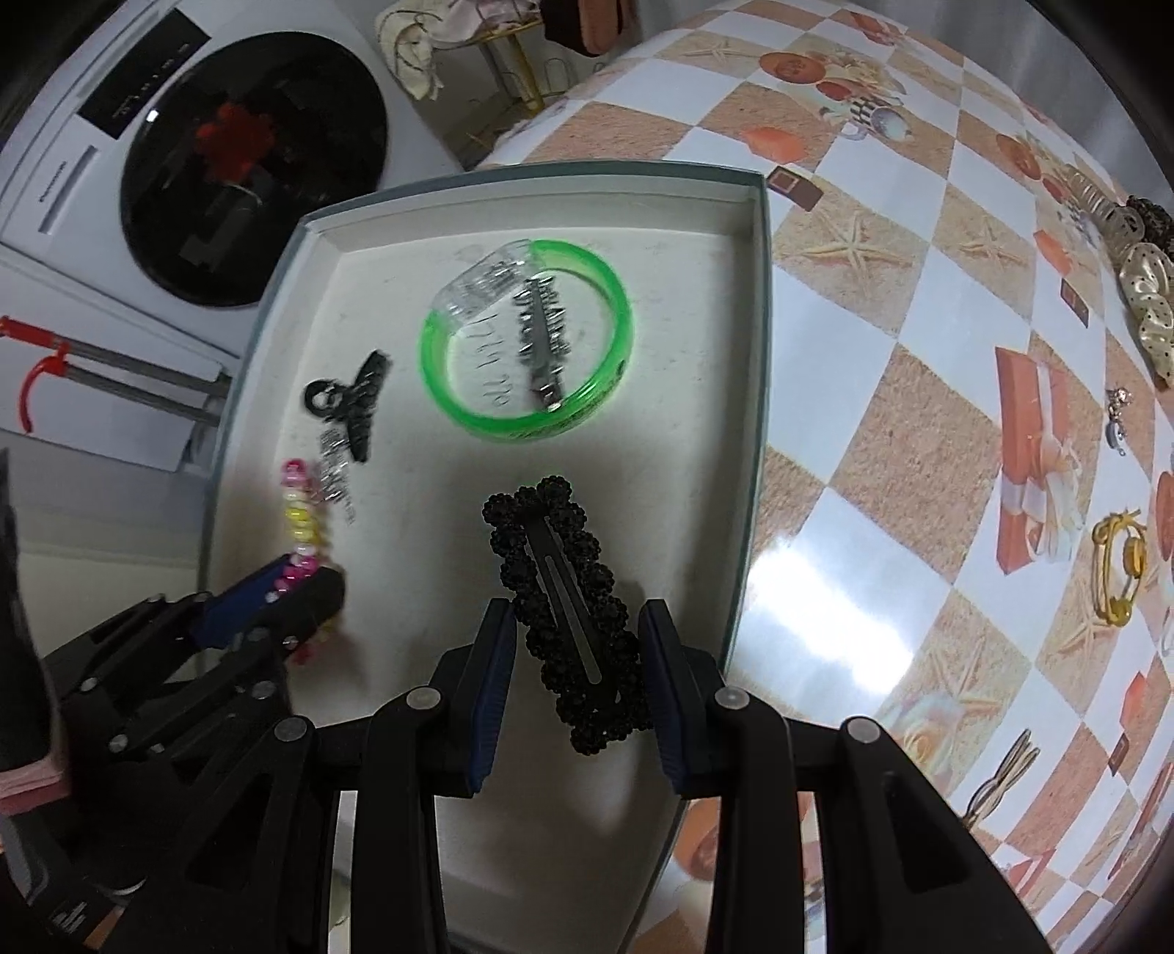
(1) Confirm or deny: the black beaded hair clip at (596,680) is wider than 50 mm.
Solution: no
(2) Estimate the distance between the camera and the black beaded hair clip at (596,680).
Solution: Approximately 117 mm.
